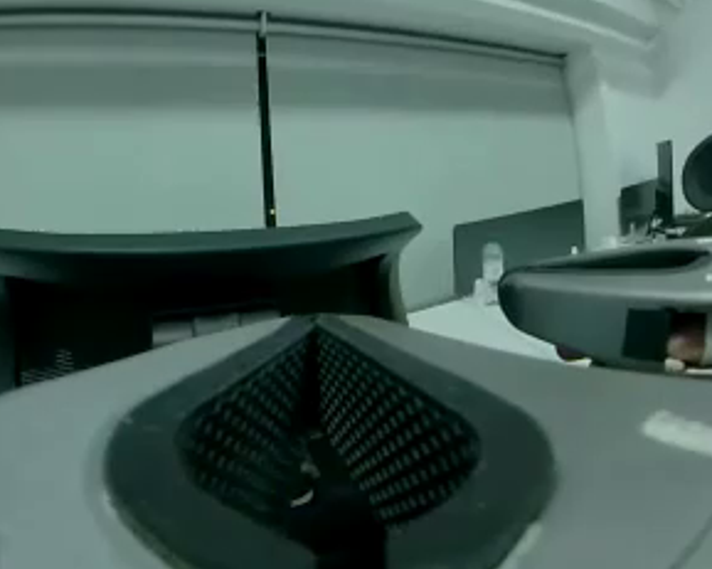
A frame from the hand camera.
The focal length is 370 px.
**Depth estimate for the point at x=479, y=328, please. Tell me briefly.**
103 centimetres from the camera.

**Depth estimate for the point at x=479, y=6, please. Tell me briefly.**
119 centimetres from the camera.

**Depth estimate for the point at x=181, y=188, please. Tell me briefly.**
103 centimetres from the camera.

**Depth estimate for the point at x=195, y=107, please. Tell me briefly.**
98 centimetres from the camera.

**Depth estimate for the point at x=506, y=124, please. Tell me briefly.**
157 centimetres from the camera.

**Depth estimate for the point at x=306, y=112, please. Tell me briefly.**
115 centimetres from the camera.

